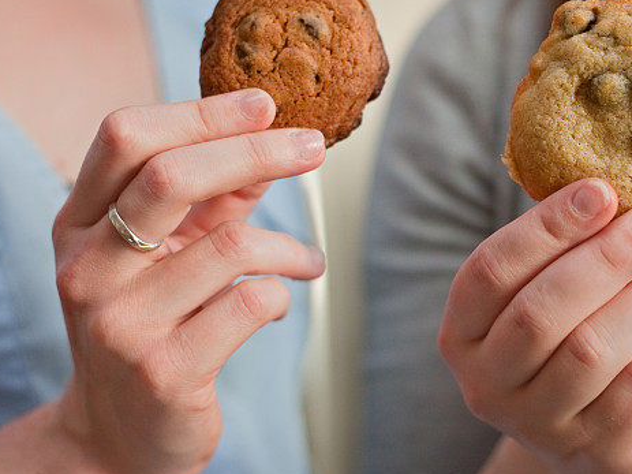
The dark brown cookie at 298,48 is at a depth of 39 centimeters.
